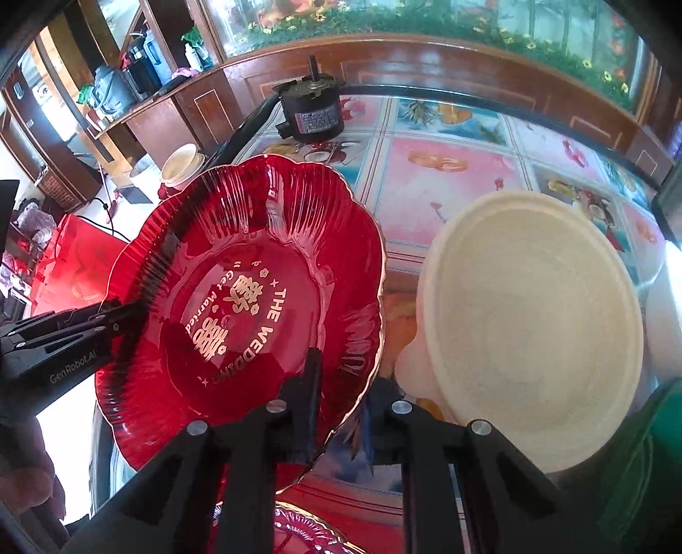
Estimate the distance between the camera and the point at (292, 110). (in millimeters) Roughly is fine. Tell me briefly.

Depth: 202 mm.

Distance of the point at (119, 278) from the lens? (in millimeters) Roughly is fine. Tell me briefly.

Looks like 149 mm.

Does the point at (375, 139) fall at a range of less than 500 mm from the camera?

Yes

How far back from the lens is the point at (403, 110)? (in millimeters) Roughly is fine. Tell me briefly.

Estimated at 240 mm.

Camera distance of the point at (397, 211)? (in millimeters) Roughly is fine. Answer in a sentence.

It's about 179 mm away.

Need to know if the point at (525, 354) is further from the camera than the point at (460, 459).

Yes

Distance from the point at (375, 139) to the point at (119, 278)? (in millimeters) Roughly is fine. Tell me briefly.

Approximately 255 mm.

